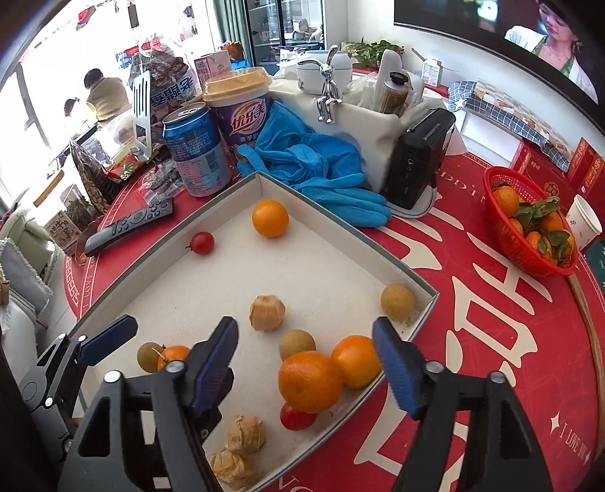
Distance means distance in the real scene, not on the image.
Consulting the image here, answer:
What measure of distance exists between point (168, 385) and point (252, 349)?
0.106 meters

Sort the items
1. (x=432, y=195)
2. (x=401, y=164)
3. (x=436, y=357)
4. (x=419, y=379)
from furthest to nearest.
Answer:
(x=432, y=195), (x=401, y=164), (x=436, y=357), (x=419, y=379)

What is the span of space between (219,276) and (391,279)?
0.490 ft

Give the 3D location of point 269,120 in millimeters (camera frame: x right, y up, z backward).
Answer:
(-41, 162, -237)

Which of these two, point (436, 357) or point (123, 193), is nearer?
point (436, 357)

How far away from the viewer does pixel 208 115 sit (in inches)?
8.05

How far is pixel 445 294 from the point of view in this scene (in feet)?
0.596

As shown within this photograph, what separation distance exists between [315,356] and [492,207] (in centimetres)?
23.2

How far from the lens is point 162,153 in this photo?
13.55 inches

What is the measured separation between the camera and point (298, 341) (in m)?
0.147

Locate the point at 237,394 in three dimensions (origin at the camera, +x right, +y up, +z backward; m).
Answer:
(-0.050, -0.099, -0.146)

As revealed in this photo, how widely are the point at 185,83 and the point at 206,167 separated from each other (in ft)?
0.744

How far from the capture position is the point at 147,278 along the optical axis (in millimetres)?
195

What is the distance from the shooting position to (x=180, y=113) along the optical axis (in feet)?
0.654

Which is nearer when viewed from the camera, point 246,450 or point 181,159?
point 246,450

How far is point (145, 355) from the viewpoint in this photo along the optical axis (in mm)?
138

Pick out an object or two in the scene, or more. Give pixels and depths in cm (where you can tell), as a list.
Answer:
- purple cup [242,110]: 21.1 cm
- blue can [197,151]: 21.7 cm
- paper cup [584,223]
- cherry tomato [297,416]: 12.0 cm
- longan [297,343]: 14.7 cm

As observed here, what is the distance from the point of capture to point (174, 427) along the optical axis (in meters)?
0.046
